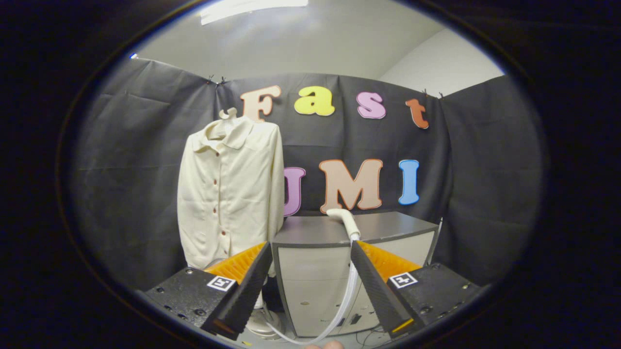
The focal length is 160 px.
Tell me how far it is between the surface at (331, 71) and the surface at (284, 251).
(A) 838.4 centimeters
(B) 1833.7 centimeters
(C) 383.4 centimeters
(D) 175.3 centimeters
D

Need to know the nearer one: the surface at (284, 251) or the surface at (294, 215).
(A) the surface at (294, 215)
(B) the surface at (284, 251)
B

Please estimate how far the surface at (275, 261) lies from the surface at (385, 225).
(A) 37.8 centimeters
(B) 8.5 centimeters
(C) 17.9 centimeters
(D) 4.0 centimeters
A

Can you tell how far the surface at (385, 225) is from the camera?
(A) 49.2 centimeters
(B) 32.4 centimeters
A

